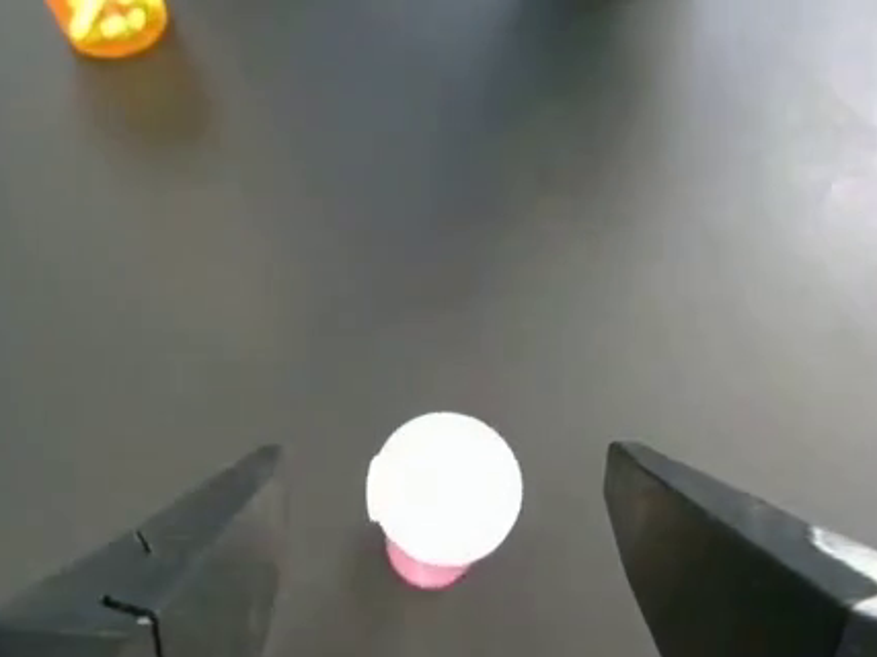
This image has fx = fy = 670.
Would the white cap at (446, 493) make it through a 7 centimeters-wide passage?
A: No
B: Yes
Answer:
B
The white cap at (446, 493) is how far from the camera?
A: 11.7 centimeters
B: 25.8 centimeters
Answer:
A
